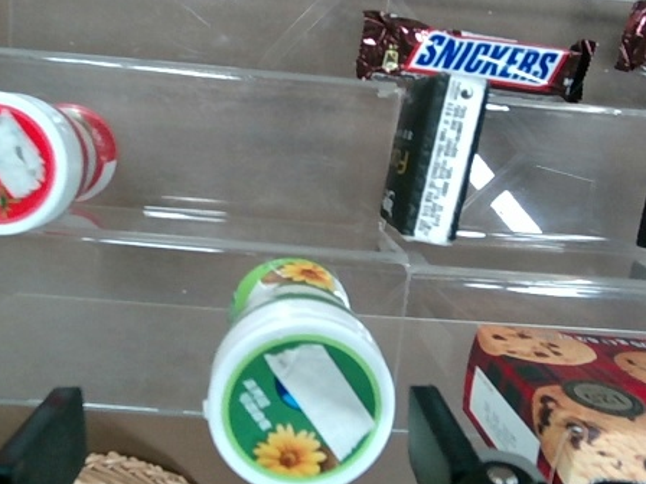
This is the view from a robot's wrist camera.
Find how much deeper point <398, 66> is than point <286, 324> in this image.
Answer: ~0.172 metres.
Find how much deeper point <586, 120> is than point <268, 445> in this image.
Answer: ~0.203 metres.
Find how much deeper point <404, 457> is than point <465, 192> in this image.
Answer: ~0.180 metres.
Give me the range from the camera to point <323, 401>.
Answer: ~0.161 metres.
